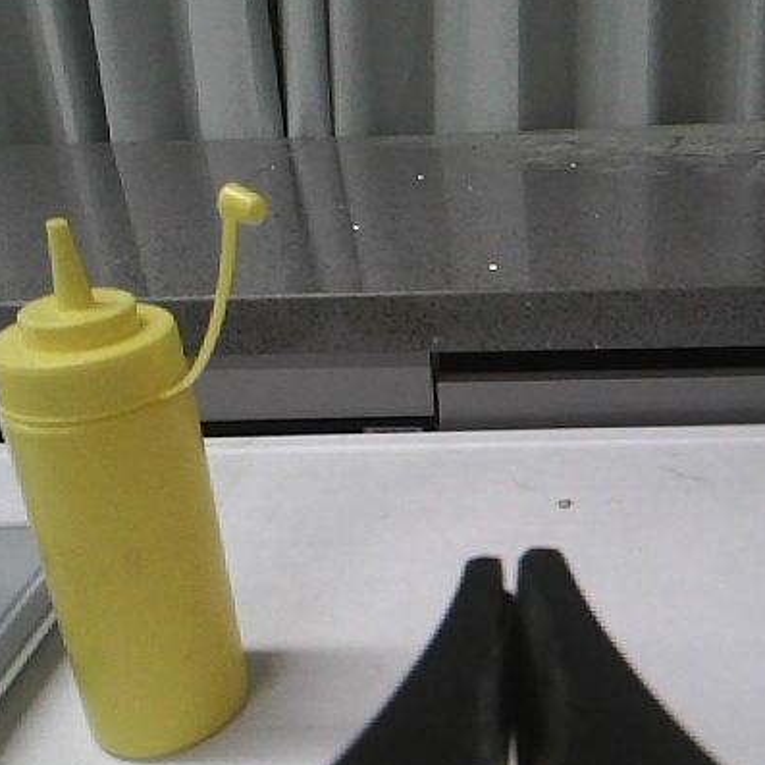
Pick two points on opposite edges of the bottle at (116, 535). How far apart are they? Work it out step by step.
Actual size: about 17.6 cm
Edge pixels: (108, 751), (126, 291)
Size in the image = sqrt((126 - 108)^2 + (751 - 291)^2) = 460 px
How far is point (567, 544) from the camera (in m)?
0.49
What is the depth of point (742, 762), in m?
0.35
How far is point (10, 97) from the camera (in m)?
1.19
